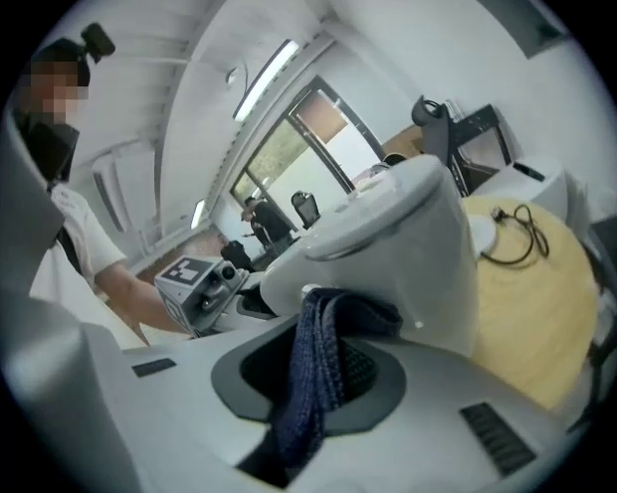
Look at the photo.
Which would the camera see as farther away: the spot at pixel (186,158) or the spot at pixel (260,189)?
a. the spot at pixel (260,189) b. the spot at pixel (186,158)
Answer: a
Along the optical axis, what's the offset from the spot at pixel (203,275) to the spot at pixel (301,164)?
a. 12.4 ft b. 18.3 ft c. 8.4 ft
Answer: c
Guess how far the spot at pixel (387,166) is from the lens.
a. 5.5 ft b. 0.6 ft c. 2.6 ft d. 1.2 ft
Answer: c
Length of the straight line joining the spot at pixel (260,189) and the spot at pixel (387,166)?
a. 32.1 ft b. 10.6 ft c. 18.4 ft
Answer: b
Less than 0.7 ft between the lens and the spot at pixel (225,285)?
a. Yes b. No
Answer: a
